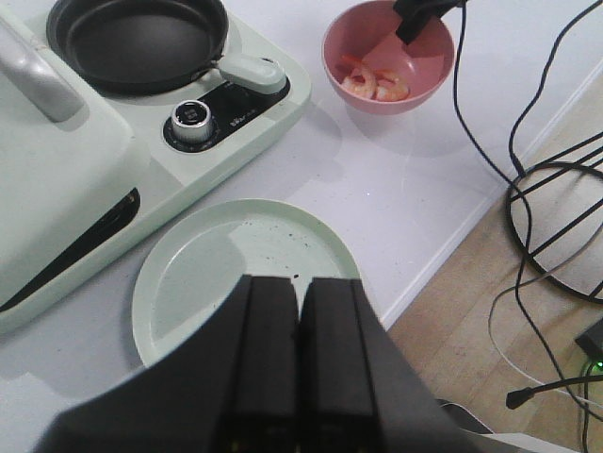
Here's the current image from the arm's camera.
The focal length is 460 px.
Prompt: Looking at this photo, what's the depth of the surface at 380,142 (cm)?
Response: Roughly 50.2 centimeters.

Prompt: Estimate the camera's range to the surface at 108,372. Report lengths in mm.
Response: Estimated at 353 millimeters.

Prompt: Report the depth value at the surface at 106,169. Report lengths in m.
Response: Looks like 0.299 meters.

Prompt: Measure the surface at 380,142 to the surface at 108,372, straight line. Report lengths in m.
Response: About 0.336 meters apart.

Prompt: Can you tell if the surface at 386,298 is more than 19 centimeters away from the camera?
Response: yes

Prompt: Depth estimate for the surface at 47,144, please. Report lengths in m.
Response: Roughly 0.300 meters.

